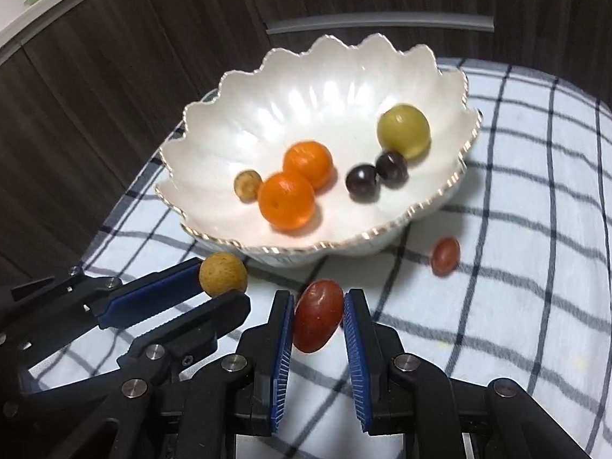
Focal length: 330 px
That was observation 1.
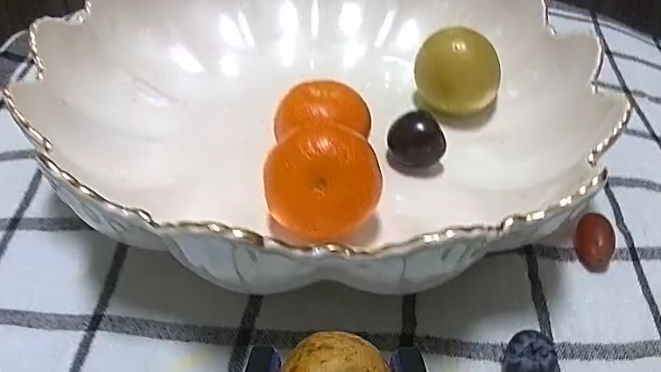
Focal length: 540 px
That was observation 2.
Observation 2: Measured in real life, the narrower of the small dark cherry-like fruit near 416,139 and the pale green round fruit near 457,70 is the small dark cherry-like fruit.
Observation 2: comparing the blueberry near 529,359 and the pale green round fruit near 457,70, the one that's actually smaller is the blueberry.
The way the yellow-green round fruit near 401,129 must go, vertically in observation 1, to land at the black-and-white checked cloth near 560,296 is down.
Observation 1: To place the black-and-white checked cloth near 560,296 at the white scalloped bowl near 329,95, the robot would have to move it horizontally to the left in the image.
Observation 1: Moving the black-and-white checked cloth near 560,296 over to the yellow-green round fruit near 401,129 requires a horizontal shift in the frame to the left.
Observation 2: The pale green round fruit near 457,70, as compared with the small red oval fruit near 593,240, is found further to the left in the image.
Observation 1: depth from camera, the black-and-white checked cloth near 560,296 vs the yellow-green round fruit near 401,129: closer
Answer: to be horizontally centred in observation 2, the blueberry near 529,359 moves left.
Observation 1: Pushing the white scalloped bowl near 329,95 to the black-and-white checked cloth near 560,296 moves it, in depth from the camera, closer
